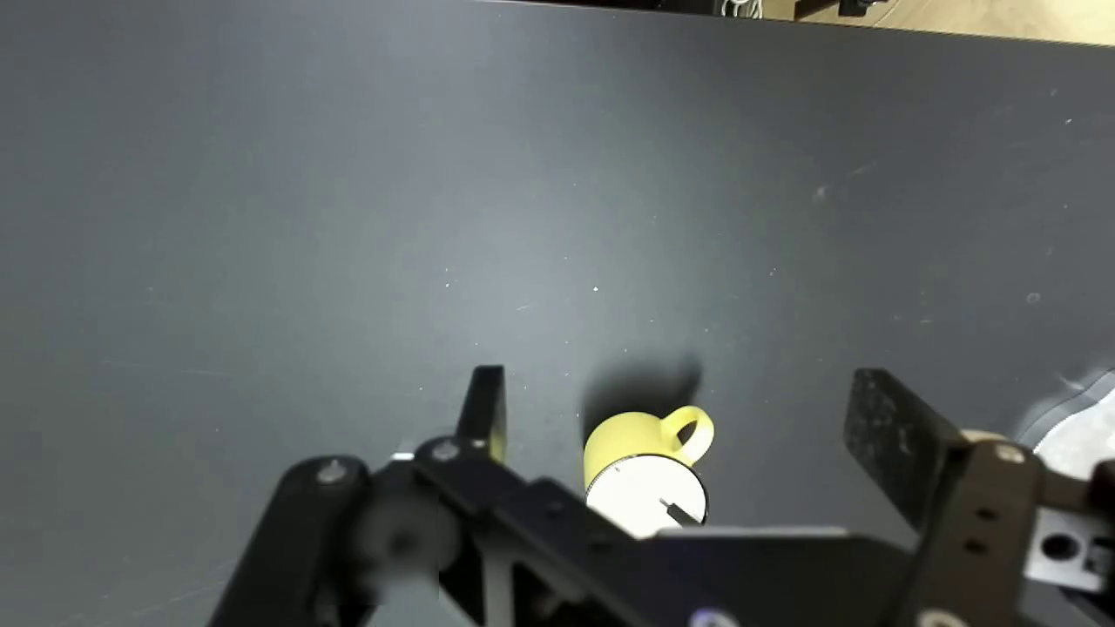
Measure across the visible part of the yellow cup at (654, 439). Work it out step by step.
True size ≈ 10.9 cm
Endpoints: (584, 455), (714, 427)
Apparent size = √((714 − 584)² + (455 − 427)²) = 133 px
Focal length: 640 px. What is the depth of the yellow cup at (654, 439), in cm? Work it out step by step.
Depth = focal length × true size ÷ apparent size = 640 × 10.9 ÷ 133 = 52.5 cm
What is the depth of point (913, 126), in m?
0.494
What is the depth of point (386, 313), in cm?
52.5
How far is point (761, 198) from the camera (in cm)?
50.7
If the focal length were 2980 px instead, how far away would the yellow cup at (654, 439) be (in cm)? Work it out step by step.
Depth = focal length × true size ÷ apparent size = 2980 × 10.9 ÷ 133 = 244.2 cm
